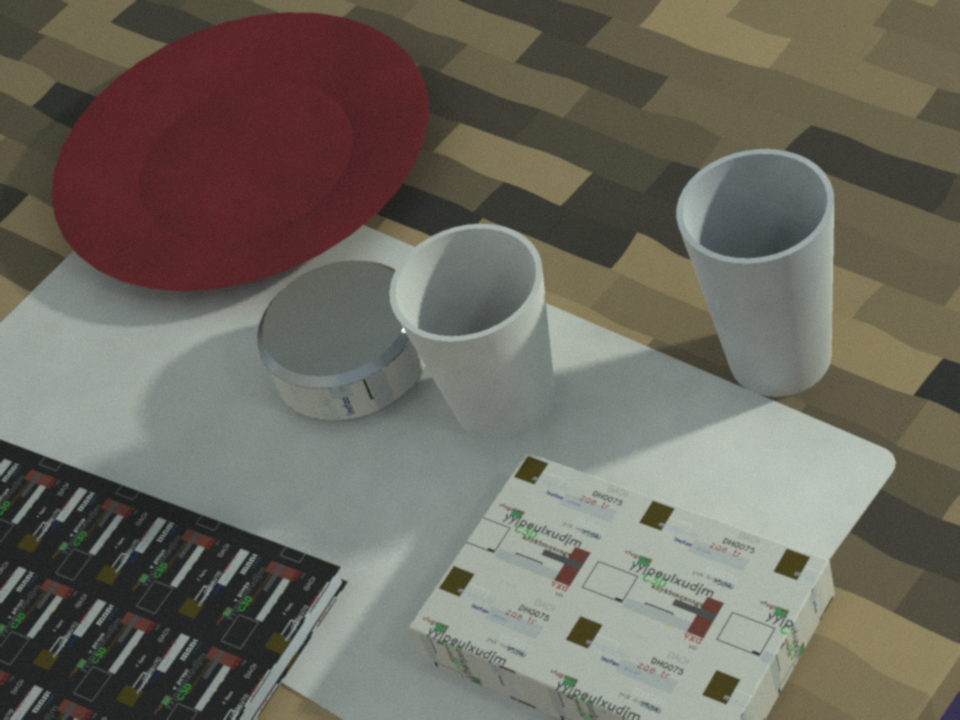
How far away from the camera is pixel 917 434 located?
0.952 meters

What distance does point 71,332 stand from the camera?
3.666 feet

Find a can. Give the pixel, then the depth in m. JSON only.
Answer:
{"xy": [338, 343], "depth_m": 1.020}

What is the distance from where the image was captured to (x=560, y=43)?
118.4 centimetres

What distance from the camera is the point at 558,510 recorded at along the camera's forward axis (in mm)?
932

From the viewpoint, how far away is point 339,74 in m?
1.194

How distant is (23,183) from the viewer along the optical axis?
120.9cm

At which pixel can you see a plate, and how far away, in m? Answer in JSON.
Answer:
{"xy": [240, 151], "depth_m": 1.177}

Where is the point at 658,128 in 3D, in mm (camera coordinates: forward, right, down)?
(1121, 98, -127)

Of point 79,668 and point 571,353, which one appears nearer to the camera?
point 79,668

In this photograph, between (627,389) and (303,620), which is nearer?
(303,620)

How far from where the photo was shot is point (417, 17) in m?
1.228

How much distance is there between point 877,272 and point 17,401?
17.95 inches

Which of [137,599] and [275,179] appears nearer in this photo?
[137,599]

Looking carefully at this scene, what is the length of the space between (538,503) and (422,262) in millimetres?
131

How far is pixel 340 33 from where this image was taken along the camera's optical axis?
1209 millimetres

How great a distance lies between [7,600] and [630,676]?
1.039 feet

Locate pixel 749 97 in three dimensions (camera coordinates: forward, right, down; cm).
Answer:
(112.1, 14.8, -14.4)

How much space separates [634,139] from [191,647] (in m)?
0.377
